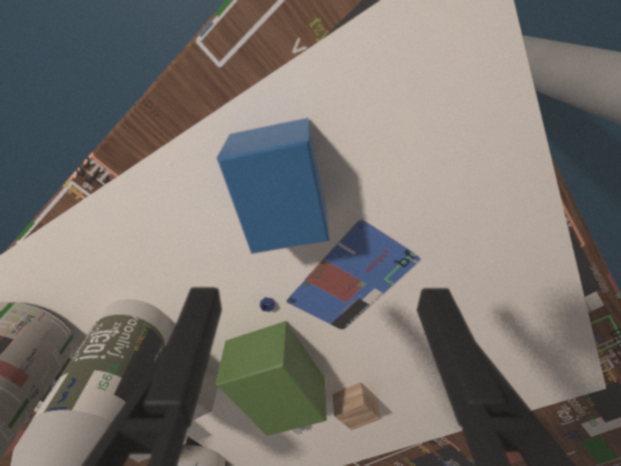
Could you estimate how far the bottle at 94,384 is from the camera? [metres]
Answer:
About 0.203 m.
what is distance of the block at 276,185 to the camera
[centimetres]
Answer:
About 17.0 cm.
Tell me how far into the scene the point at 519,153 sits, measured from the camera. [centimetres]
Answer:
About 20.2 cm.
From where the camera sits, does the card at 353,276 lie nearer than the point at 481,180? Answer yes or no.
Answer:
No.
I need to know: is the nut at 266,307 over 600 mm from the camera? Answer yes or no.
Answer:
No.
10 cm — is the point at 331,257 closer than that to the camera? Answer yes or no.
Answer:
No.
